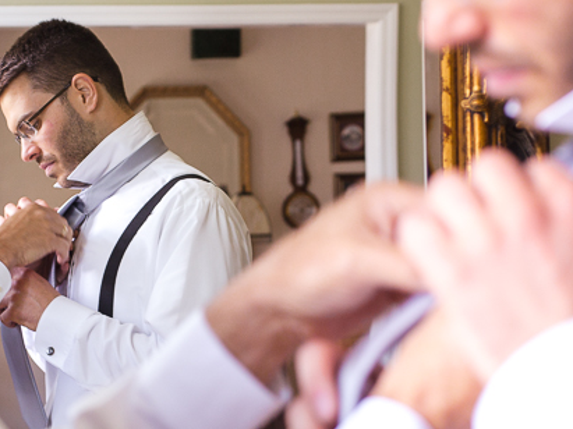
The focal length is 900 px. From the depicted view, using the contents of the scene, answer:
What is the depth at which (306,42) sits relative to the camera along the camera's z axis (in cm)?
193

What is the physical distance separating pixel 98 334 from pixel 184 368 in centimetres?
98

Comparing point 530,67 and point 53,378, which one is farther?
point 53,378

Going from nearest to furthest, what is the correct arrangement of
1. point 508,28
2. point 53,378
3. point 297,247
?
1. point 508,28
2. point 297,247
3. point 53,378

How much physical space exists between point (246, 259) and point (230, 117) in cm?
28

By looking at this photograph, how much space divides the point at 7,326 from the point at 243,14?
0.81 m

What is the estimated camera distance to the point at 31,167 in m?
1.75

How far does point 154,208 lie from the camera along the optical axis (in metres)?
1.76

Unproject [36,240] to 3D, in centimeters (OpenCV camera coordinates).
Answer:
(-49, 5, 173)

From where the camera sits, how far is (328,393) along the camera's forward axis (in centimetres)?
65

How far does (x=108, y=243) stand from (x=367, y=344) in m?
1.21

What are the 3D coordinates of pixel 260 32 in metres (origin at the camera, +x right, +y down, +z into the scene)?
(-0.06, -0.38, 1.90)

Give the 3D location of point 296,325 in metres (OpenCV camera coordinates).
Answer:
(0.01, 0.09, 0.75)

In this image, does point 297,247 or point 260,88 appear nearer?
point 297,247

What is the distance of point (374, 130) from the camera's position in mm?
1980

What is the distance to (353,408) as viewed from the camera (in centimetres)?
63

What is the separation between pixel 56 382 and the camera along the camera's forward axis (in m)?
1.73

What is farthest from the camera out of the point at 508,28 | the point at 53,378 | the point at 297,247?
the point at 53,378

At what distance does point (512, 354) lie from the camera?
478 mm

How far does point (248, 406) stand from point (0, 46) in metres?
1.31

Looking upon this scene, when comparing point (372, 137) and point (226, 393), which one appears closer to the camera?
point (226, 393)

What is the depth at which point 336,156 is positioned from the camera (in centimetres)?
192

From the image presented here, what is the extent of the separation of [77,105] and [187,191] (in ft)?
0.92
